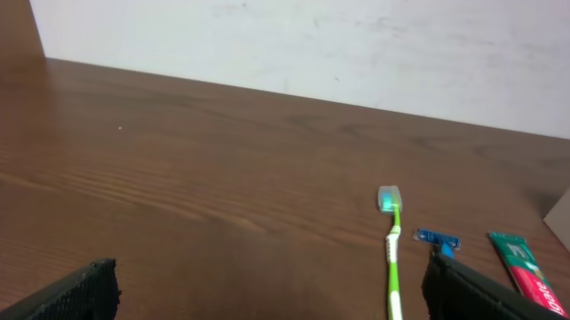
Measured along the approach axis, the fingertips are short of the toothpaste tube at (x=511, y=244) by 7.1 inches.
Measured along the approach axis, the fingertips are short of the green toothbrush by 9.2 inches.
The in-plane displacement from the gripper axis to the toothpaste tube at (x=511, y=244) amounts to 9.7 inches right and 5.7 inches down.
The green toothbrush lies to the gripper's right.
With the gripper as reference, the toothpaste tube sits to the right.
